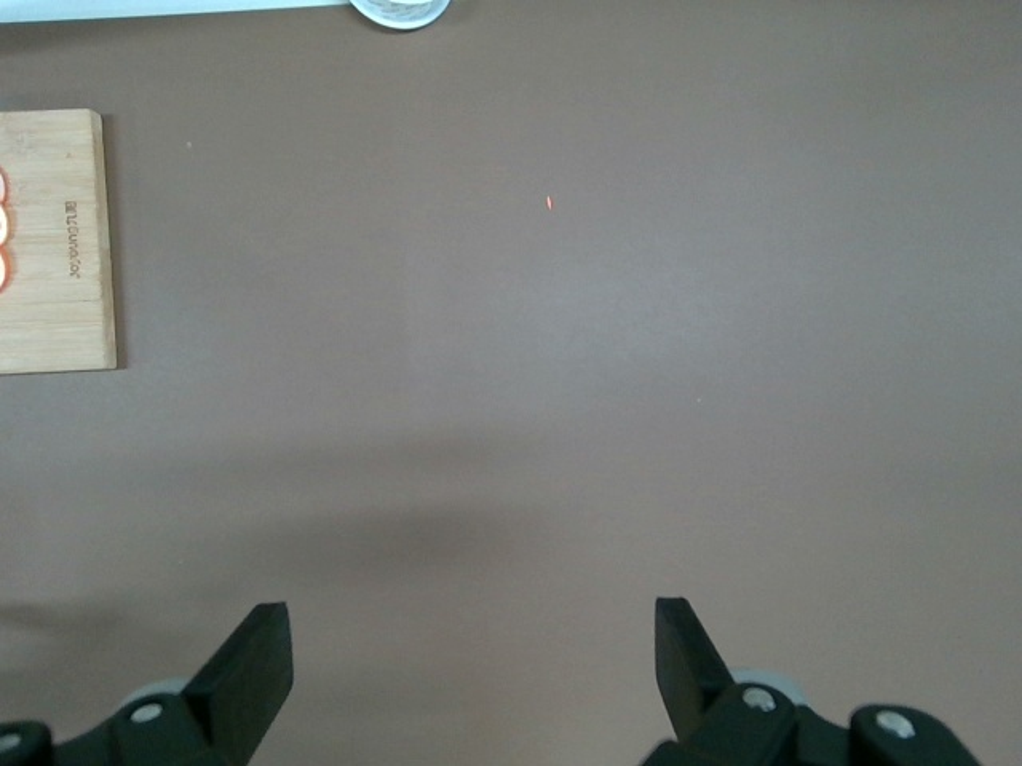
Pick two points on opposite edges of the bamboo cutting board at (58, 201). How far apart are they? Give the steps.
Actual size ≈ 23.6 cm
Endpoints: (58, 110), (58, 371)
Apparent size = 371 − 110 = 261 px
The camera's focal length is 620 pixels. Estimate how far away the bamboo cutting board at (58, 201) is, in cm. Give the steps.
Depth = focal length × actual size / apparent size = 620 × 23.6 / 261 = 56.1 cm
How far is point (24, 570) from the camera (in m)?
0.58
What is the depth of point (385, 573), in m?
0.58
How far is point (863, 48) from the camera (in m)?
0.57
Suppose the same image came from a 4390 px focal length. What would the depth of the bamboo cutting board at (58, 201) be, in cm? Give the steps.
Depth = focal length × actual size / apparent size = 4390 × 23.6 / 261 = 397.0 cm
